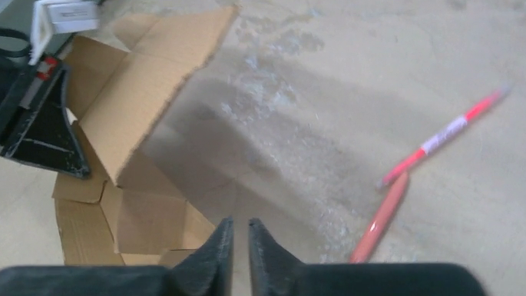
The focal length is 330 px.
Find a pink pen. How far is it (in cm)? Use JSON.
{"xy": [458, 124], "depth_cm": 29.8}
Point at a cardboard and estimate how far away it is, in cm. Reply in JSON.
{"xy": [130, 220], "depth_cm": 21.3}
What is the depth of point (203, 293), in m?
0.06
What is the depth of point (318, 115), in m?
0.35
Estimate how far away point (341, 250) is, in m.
0.29
